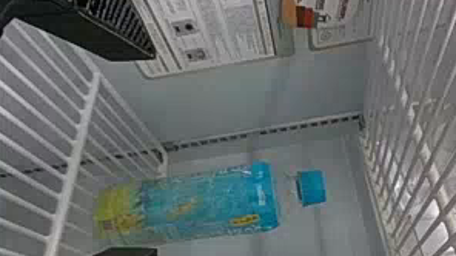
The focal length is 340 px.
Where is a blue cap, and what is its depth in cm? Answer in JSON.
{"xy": [310, 182], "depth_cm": 29.3}
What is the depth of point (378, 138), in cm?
38.0
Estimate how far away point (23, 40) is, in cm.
24.9
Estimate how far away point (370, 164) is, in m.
0.43
